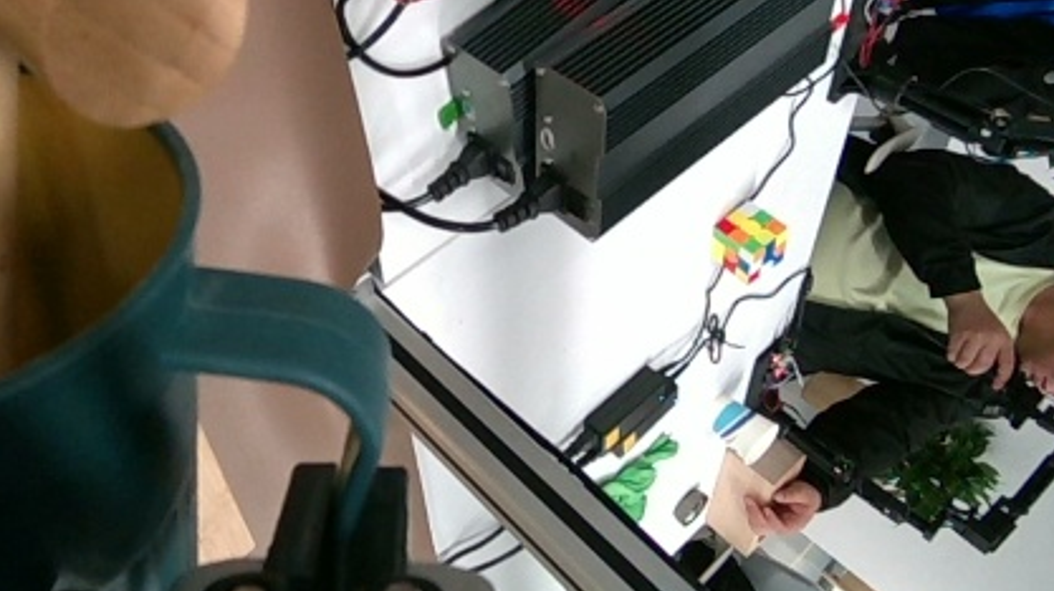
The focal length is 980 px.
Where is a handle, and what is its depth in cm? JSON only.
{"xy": [254, 327], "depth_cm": 12.5}
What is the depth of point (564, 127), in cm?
58.0
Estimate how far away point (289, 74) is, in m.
0.523
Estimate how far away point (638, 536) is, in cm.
53.5
